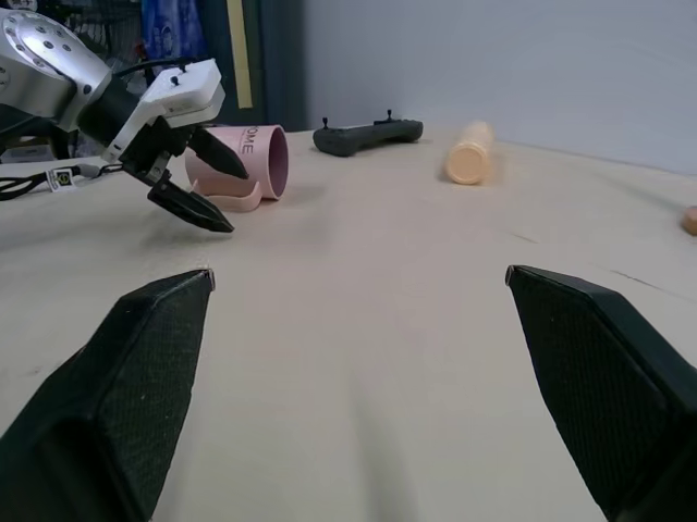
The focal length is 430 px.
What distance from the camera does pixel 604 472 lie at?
0.222 ft

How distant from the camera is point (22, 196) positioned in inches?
21.07

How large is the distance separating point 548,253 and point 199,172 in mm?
338

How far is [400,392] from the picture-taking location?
0.21 meters

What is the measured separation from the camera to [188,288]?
88 mm

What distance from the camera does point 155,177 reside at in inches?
13.18

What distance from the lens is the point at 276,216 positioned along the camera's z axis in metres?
0.44

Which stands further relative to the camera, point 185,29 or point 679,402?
point 185,29

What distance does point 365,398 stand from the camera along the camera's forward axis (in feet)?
0.68

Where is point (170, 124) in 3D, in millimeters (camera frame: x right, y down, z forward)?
(-128, -100, 318)

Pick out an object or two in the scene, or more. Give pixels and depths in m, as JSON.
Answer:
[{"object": "mug", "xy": [263, 159], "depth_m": 0.428}]

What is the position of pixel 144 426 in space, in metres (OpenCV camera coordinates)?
(-0.031, 0.026, 0.066)

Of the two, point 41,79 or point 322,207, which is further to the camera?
point 322,207

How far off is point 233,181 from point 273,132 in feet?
0.23

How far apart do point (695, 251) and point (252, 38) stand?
101.4 centimetres

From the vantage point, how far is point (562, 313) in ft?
0.26

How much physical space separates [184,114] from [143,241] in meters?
0.13

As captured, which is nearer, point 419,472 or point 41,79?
point 419,472
